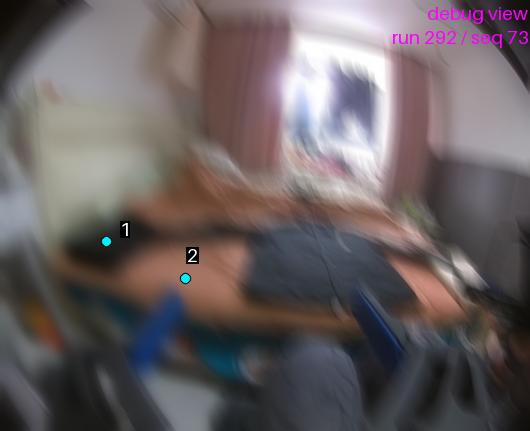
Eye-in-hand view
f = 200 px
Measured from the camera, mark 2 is 48 centimeters away.
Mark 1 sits 42 centimeters from the camera.
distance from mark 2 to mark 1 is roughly 24 centimeters
